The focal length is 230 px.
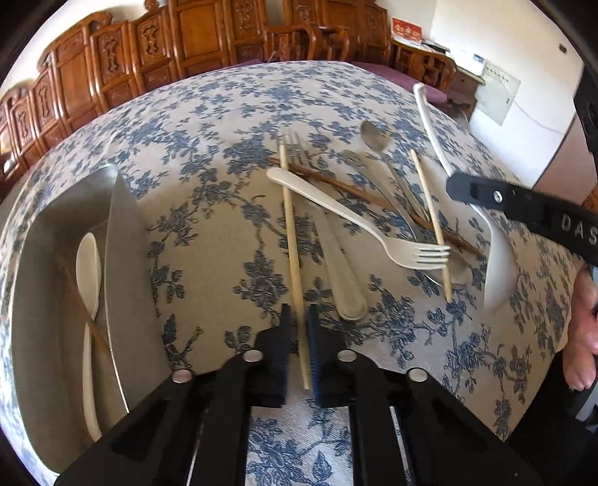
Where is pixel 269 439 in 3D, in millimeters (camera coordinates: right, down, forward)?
(-16, 98, 92)

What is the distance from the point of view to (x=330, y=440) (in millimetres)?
92

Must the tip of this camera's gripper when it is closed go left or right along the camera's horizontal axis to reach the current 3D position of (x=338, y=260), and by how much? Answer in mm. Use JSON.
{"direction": "right", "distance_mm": 27}

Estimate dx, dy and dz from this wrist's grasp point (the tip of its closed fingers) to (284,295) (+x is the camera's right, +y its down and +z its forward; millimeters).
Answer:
(-9, -10, 7)

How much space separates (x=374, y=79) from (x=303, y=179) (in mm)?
471

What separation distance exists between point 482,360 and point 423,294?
73mm

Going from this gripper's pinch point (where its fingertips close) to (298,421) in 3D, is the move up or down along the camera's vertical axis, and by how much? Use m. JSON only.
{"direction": "down", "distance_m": 0.054}

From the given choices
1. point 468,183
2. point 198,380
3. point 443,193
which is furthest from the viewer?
point 443,193

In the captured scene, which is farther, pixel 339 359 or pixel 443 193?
pixel 443 193

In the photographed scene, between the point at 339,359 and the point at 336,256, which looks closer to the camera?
the point at 339,359

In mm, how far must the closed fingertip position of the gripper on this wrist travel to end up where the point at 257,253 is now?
49

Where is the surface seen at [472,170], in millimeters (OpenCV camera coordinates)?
(238, -114, 232)

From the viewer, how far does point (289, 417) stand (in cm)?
10.0

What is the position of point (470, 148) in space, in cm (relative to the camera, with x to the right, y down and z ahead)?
(28.7, -17.7, 27.3)

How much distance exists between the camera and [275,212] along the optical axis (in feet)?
0.563

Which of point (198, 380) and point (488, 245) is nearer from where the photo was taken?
point (198, 380)

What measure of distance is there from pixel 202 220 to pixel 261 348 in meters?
0.118

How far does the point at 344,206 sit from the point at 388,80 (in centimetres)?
52.6

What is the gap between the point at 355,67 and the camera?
1.616ft

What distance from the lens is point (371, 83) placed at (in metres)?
0.391

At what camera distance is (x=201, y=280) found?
139 mm

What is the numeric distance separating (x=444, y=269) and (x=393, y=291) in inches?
1.67

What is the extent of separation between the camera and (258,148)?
0.714ft

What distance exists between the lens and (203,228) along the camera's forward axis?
6.34 inches

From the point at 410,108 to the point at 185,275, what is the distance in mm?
442

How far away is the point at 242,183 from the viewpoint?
0.188m

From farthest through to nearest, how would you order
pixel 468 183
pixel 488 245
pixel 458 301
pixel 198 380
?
pixel 488 245 > pixel 458 301 > pixel 468 183 > pixel 198 380
